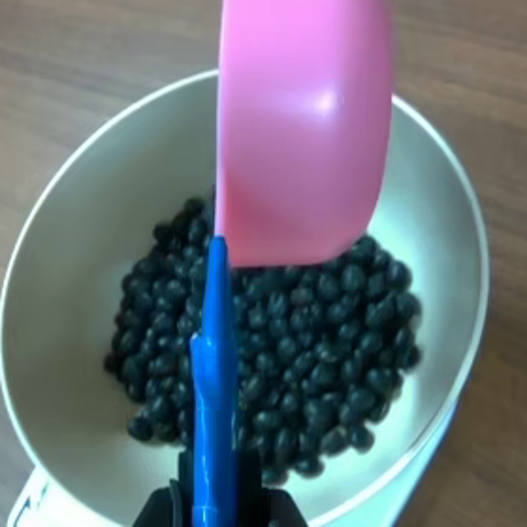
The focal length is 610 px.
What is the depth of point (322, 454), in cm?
22.6
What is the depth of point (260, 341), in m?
0.233
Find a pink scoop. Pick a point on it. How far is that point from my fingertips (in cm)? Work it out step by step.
Where the fingertips would meet: at (224, 520), depth ≈ 9.5 cm
Pink scoop: at (303, 46), depth ≈ 11.7 cm
Forward = object depth - fingertip depth = 11.7 - 9.5 = 2.2 cm
Right of the fingertips ≈ 1.5 cm
Down from the fingertips ≈ -8.3 cm
Distance = √(forward² + right² + down²) = √(2.2² + 1.5² + (-8.3)²) = 8.7 cm
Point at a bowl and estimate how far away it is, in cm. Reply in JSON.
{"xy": [142, 166], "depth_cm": 25.5}
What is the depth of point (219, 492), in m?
0.082
